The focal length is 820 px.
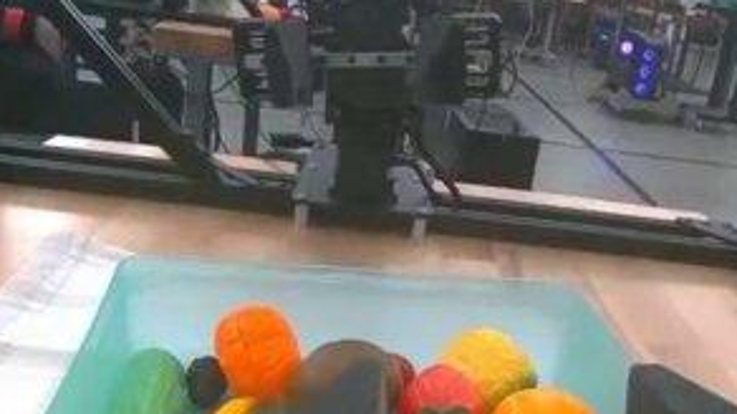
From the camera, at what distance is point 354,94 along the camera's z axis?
611 mm

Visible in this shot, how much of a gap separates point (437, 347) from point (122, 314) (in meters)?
0.174

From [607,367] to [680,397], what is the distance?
0.334 m

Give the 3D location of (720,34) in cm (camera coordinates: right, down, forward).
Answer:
(217.3, -106.1, 500.5)

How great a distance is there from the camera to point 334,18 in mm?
603

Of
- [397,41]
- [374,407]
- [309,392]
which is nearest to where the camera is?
[374,407]

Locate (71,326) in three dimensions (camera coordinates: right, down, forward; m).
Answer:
(-0.178, 0.073, 0.500)

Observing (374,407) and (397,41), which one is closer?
(374,407)

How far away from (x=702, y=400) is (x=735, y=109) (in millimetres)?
5373

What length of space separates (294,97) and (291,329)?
0.223 m

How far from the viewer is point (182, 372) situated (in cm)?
43.1

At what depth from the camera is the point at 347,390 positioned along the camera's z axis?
0.310 ft

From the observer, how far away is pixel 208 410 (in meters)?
0.423

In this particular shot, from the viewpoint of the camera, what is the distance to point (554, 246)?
29.92 inches

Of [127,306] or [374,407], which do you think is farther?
[127,306]

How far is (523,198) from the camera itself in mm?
871

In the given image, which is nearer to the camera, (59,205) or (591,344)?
(591,344)

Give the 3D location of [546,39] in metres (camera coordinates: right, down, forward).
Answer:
(1.120, -1.041, 5.160)

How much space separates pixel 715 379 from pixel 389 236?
31.2 centimetres

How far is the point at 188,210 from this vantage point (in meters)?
0.742

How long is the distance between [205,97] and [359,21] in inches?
60.44

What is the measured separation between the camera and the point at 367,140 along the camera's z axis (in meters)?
0.749

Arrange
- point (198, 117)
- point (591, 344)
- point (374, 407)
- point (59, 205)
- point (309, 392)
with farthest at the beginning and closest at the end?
point (198, 117), point (59, 205), point (591, 344), point (309, 392), point (374, 407)
